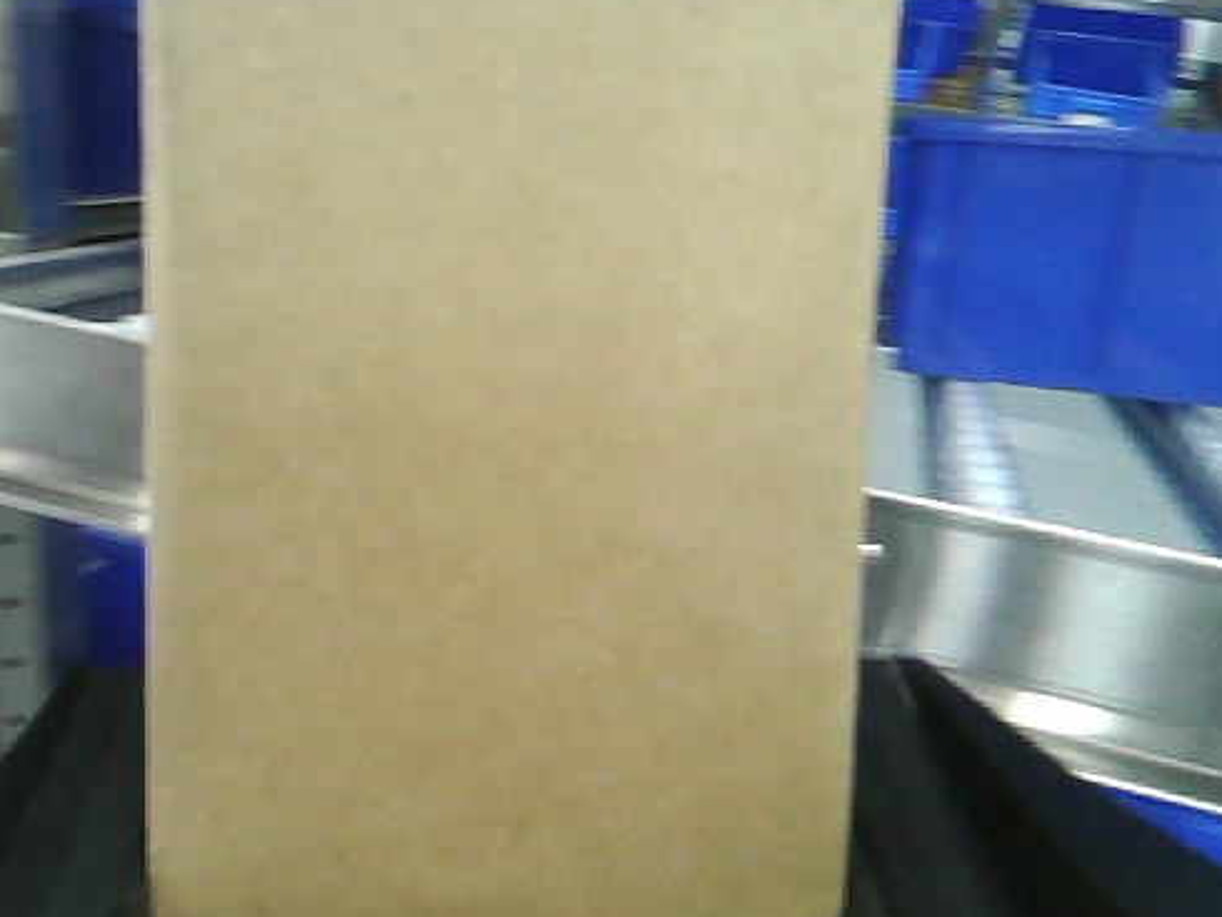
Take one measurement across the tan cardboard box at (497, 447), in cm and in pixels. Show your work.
True size ≈ 5.0 cm
Edges: (148, 447), (863, 447)
Apparent size = 863 - 148 = 715 px
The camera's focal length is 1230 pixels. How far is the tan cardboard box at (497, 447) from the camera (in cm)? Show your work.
Depth = focal length × true size / apparent size = 1230 × 5.0 / 715 = 8.6 cm
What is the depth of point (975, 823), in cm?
9.0
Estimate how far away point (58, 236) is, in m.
0.821
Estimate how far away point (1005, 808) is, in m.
0.086
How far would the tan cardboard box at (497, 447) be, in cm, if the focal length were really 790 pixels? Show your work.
Depth = focal length × true size / apparent size = 790 × 5.0 / 715 = 5.5 cm
